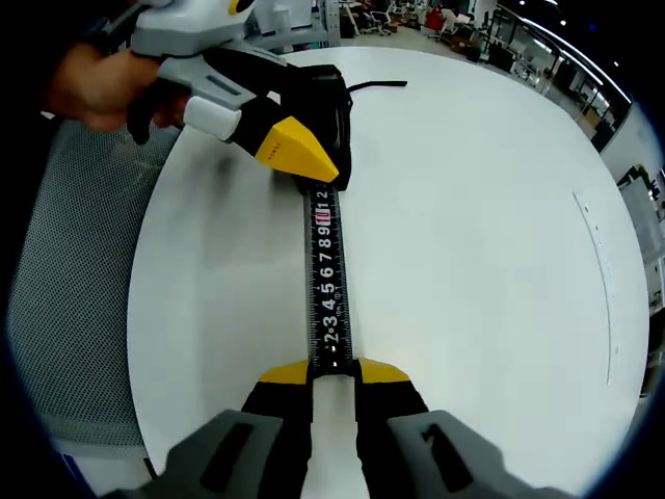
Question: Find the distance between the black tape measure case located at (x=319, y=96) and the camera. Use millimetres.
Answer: 107 mm

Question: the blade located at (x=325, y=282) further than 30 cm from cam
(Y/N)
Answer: N

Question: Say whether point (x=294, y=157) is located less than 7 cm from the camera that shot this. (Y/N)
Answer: N

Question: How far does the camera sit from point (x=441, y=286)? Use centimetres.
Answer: 13.6 cm

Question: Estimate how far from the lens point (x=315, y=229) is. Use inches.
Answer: 5.5 in

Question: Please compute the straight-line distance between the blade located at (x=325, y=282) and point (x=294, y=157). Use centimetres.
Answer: 7.3 cm

